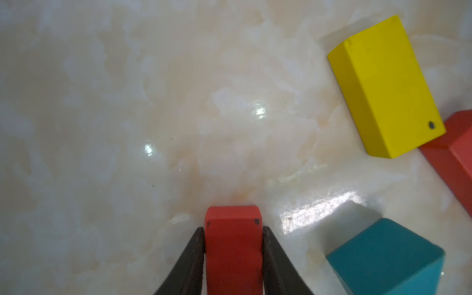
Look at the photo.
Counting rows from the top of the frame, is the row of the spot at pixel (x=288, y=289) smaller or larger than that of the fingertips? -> The row number is larger for the spot at pixel (x=288, y=289).
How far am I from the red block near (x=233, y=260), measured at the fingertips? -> 16 millimeters.
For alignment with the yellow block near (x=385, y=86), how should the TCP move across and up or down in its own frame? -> Go 71 millimeters right and 76 millimeters up.
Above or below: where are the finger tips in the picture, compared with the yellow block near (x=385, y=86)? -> The finger tips appear below the yellow block near (x=385, y=86) in the picture.
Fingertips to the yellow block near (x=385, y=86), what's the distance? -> Looks like 105 millimeters.
